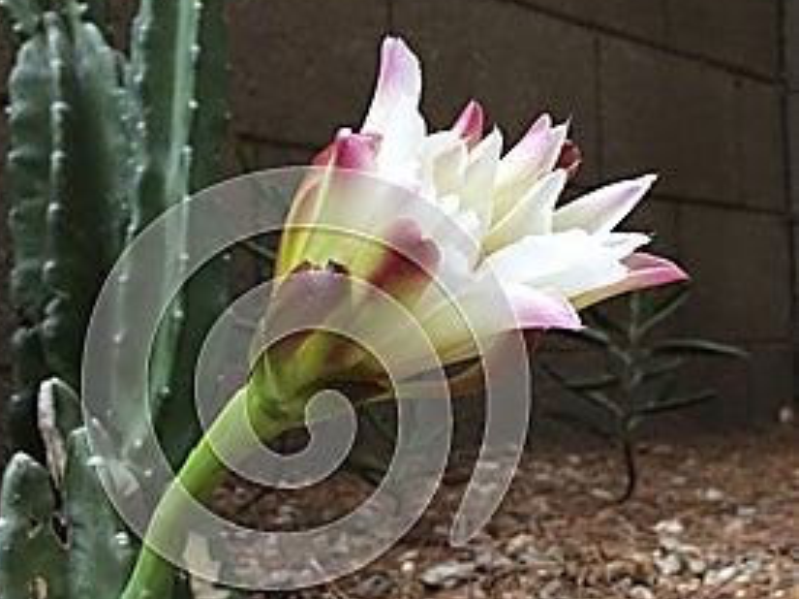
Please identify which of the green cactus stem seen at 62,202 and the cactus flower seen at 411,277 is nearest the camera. cactus flower
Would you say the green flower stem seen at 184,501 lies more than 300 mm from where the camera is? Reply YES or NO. YES
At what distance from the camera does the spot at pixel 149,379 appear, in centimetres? 83.2
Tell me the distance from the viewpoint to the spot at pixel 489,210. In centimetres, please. 65.3
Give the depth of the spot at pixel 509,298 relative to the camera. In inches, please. 25.2
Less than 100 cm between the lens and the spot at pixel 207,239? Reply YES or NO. YES
